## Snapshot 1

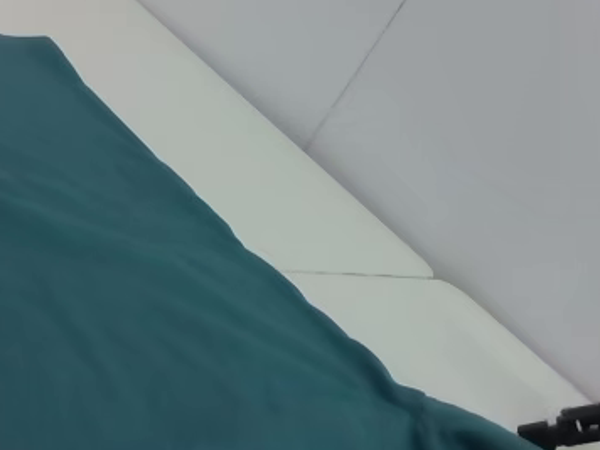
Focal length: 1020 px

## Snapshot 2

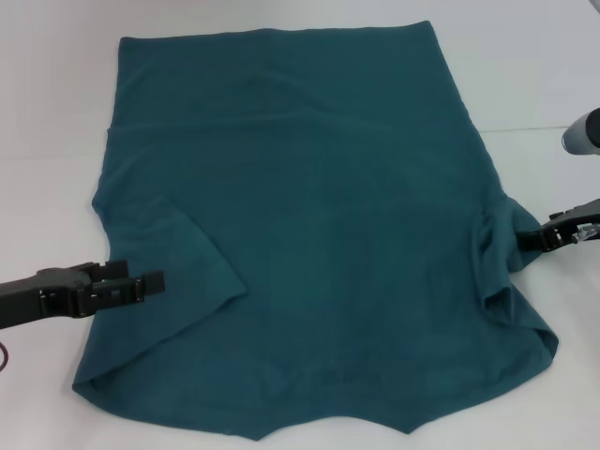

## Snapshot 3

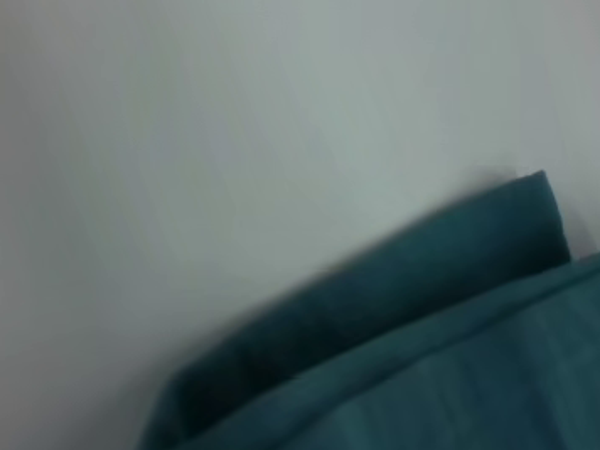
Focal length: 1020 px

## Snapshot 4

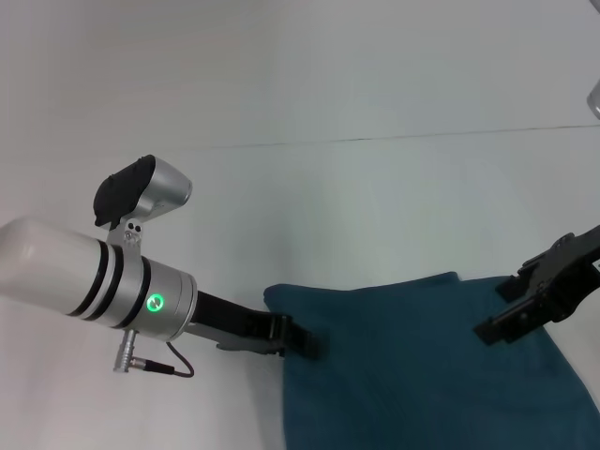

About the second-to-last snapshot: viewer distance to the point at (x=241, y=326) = 231 mm
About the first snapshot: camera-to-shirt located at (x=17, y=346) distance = 433 mm
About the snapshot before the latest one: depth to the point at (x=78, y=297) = 200 mm
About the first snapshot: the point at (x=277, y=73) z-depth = 1055 mm
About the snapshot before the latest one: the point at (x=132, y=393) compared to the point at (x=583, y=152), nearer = the point at (x=132, y=393)
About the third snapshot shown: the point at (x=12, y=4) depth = 212 mm
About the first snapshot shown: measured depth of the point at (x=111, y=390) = 449 mm
